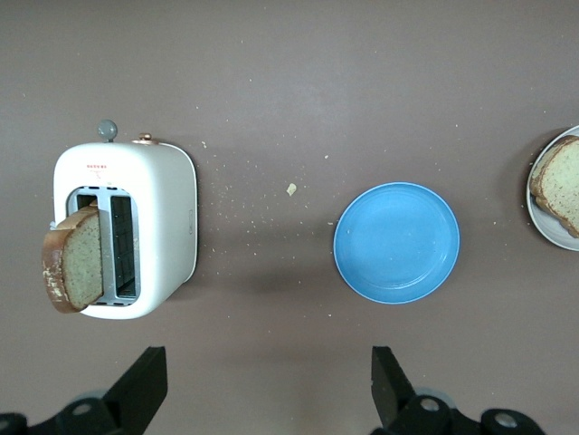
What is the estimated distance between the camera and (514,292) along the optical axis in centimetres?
58.7

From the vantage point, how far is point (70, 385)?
65.2 cm

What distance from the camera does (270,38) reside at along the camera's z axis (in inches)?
20.72

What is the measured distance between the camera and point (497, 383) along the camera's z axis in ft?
2.034

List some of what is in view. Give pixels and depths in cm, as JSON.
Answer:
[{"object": "toaster", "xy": [167, 207], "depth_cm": 45.2}]

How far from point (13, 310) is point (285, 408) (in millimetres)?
525

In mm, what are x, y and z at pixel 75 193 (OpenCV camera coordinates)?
(-262, -34, 419)

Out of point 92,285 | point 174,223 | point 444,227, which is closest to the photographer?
point 92,285

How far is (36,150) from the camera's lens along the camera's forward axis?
57.1cm

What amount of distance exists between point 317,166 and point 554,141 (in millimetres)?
352

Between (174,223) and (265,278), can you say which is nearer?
(174,223)

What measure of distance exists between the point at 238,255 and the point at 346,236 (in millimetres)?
182

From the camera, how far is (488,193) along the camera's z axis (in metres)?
0.559

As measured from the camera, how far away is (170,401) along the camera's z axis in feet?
2.136

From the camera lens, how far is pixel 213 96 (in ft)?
1.788

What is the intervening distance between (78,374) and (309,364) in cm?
43.2

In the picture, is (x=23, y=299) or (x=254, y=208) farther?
(x=23, y=299)

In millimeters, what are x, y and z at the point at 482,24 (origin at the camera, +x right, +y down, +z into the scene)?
(280, -290, 512)
